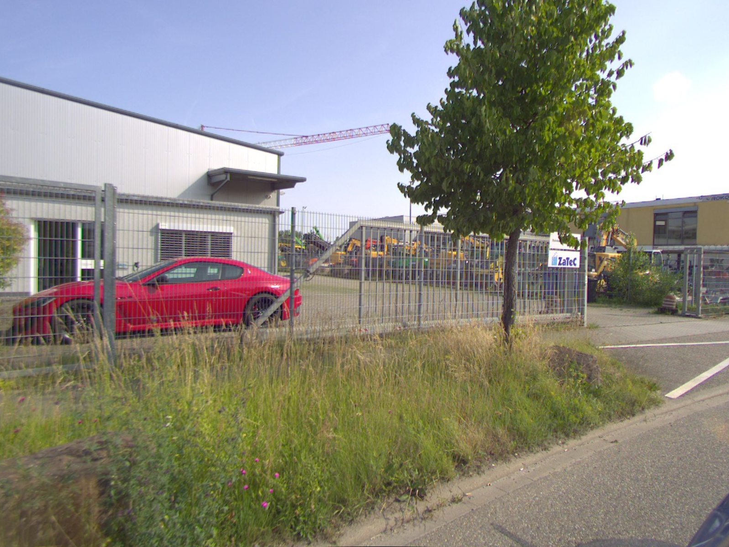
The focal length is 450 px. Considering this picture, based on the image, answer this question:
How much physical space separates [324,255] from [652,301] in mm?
16399

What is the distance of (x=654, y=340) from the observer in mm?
9010

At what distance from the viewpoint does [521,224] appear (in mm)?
5496

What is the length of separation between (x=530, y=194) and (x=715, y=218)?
1721 inches

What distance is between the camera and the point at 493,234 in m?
6.28

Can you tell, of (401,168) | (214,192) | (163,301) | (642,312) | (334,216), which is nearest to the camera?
(401,168)

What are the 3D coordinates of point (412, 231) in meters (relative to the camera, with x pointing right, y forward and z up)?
(0.88, 8.27, 0.75)

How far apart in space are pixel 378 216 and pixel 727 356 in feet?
21.5

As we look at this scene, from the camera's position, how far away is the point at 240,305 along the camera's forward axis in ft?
27.9

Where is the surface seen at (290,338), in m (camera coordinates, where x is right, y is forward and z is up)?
(-1.08, 6.68, -0.92)

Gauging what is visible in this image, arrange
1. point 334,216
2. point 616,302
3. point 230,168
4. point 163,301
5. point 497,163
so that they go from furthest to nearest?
1. point 230,168
2. point 616,302
3. point 163,301
4. point 334,216
5. point 497,163

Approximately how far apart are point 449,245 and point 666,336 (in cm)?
536

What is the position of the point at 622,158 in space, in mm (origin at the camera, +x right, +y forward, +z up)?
(2655, 4554, 1136)

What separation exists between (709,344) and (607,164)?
21.1ft

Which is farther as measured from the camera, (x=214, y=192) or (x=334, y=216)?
(x=214, y=192)

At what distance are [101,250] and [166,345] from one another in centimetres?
178

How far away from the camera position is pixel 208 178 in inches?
1043

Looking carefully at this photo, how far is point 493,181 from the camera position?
5.10 m

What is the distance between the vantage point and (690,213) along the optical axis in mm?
43626

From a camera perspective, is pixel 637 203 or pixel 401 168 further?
pixel 637 203

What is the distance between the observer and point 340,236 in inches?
277

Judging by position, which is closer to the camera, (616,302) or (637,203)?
(616,302)

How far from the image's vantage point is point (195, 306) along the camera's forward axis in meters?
8.11
